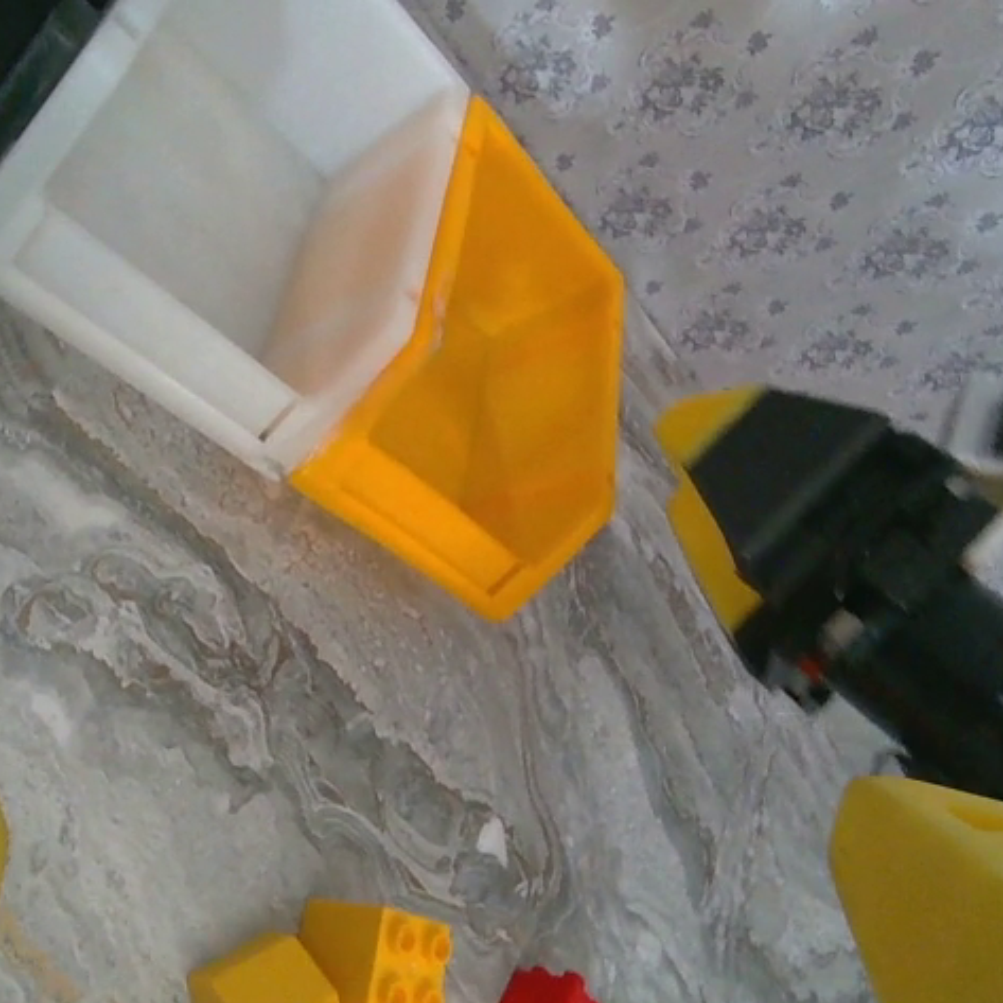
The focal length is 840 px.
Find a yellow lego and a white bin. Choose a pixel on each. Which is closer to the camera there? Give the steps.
Yellow lego: pixel (382, 955), depth ≈ 25.1 cm
White bin: pixel (213, 213), depth ≈ 32.9 cm
Comparison: 25.1 < 32.9
Closer to the camera: yellow lego
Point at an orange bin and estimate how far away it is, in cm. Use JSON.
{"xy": [471, 461], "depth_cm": 40.1}
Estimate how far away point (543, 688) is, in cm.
40.7
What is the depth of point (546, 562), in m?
0.341
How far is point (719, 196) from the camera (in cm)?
53.7
